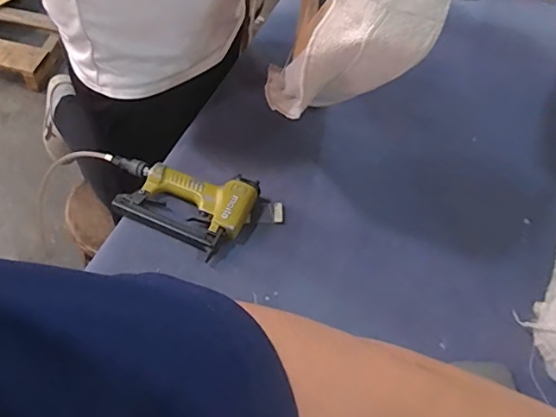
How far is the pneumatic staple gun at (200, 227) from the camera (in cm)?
75.2
